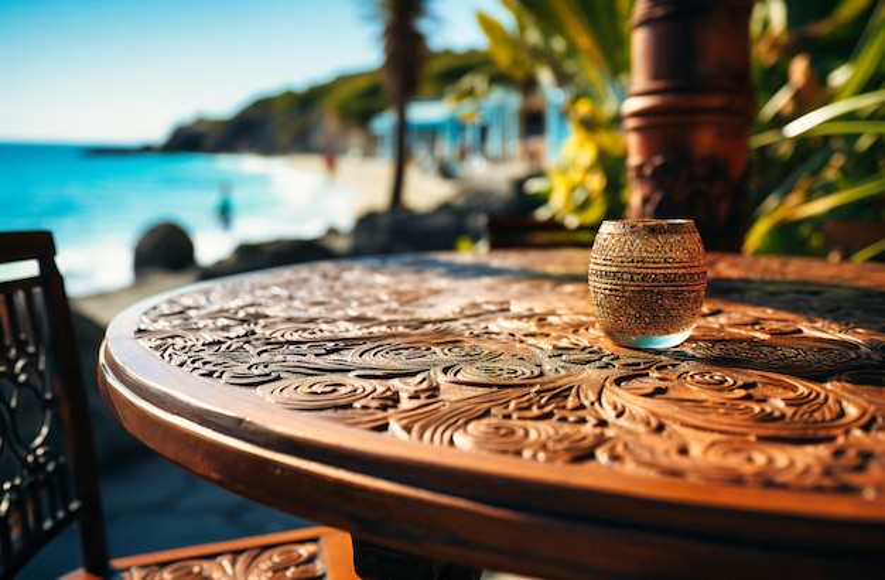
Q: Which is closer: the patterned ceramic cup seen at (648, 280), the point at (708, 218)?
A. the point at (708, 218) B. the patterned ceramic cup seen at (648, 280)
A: B. the patterned ceramic cup seen at (648, 280)
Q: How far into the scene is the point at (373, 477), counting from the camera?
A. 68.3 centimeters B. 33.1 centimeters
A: A. 68.3 centimeters
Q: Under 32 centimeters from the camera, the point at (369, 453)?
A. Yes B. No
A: B. No
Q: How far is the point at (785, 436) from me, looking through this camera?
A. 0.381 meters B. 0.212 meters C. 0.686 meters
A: C. 0.686 meters
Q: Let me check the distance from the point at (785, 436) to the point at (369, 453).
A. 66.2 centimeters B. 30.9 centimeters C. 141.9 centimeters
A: B. 30.9 centimeters
